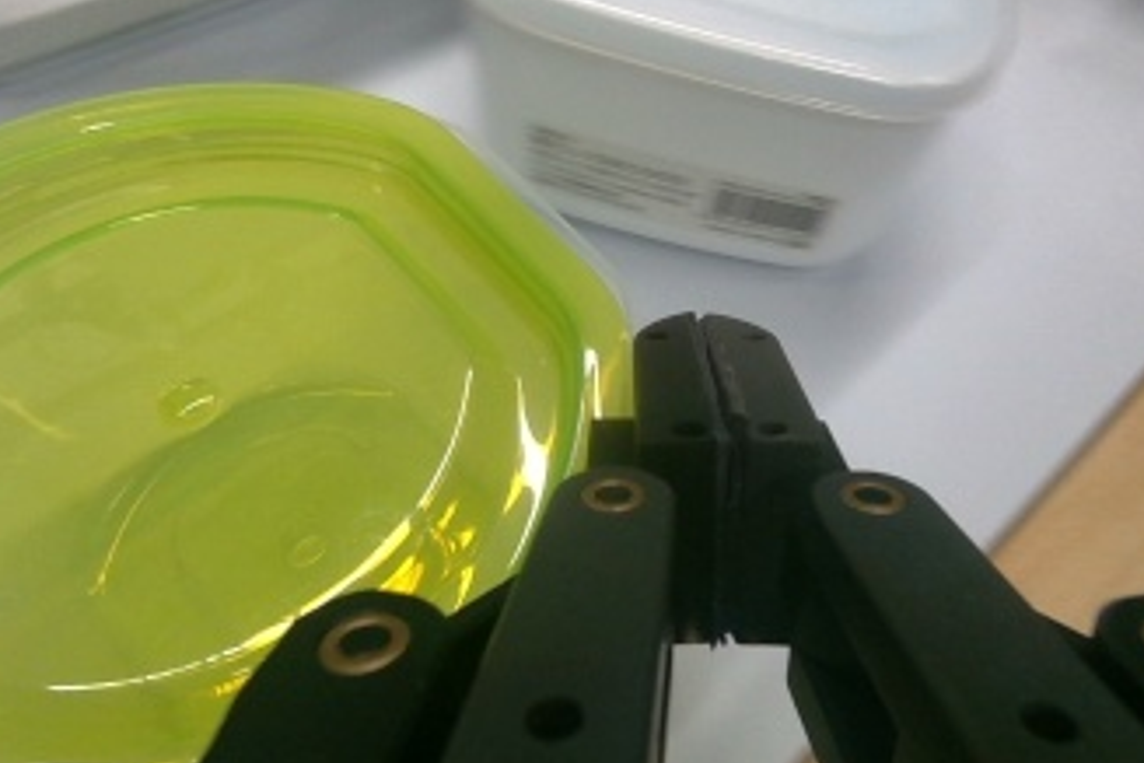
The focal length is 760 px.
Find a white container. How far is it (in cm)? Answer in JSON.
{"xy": [729, 99], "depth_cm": 14.4}
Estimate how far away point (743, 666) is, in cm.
14.5
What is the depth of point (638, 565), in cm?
6.8
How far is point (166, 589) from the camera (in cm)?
12.1
